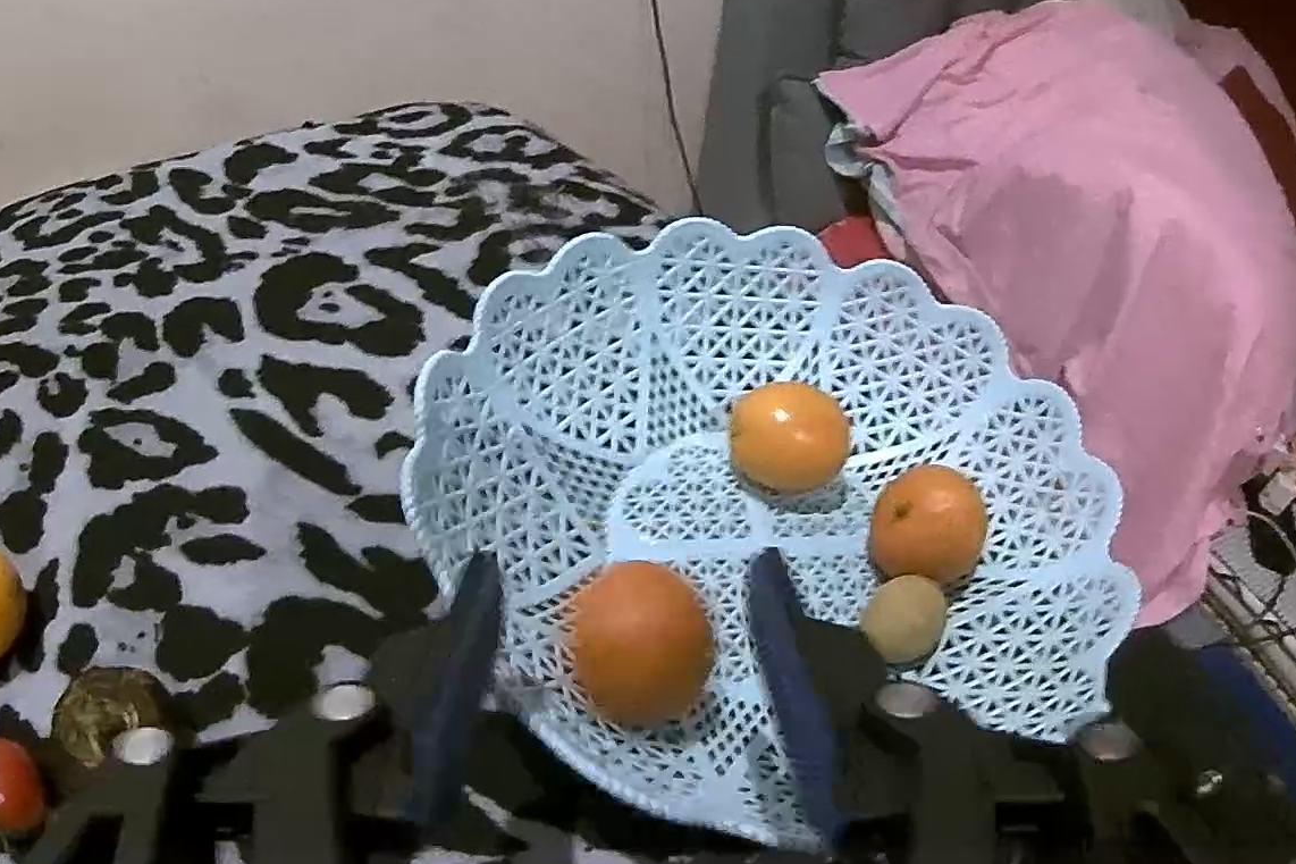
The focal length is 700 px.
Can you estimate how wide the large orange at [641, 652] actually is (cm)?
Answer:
Just about 3.3cm.
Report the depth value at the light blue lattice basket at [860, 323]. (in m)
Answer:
I'd estimate 0.264m.
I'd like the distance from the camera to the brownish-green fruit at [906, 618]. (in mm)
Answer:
Looks like 185mm.
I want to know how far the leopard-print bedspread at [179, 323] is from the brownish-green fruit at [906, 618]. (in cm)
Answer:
30.0cm or so.
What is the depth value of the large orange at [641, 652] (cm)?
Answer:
I'd say 14.1cm.
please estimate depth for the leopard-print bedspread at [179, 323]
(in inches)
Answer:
10.2in or so.
